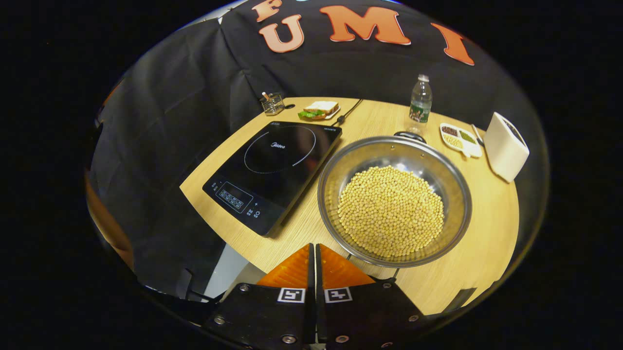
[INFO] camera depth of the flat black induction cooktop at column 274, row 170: 0.32m
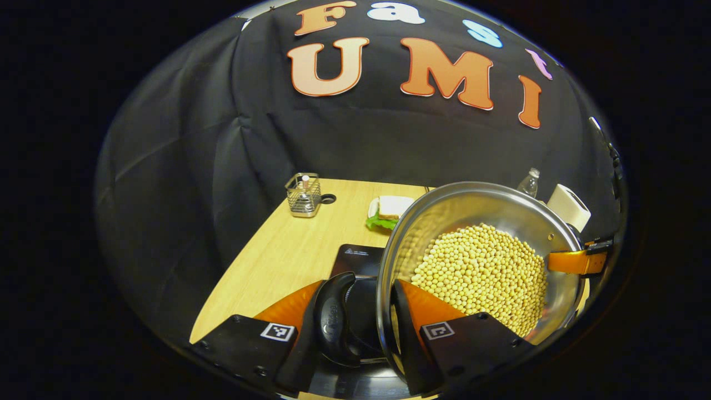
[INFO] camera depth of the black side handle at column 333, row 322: 0.07m
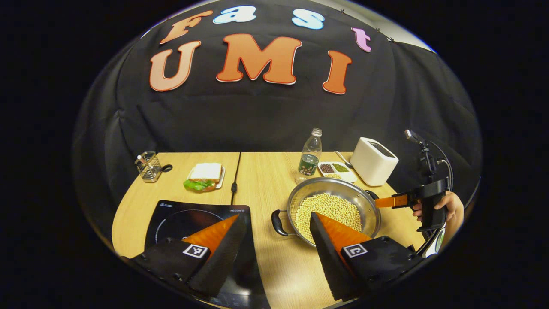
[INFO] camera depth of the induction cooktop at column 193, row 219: 0.24m
